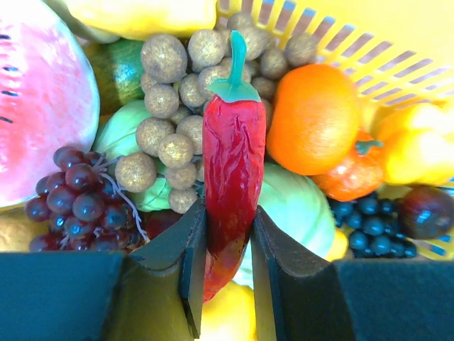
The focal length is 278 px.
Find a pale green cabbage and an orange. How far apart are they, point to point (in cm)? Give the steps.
Pale green cabbage: at (294, 206), depth ≈ 18.8 cm
Orange: at (316, 117), depth ≈ 17.0 cm
Offset in the image plane ≈ 5.7 cm
Depth offset = 18.8 - 17.0 = 1.8 cm
Total distance = √(offset in the image plane² + depth offset²) = √(5.7² + 1.8²) = 6.0 cm
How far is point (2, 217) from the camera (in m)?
0.200
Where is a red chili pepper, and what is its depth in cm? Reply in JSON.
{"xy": [233, 150], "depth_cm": 10.4}
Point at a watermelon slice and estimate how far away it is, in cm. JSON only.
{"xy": [39, 99], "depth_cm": 18.5}
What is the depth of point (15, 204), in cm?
20.2
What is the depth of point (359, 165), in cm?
23.2
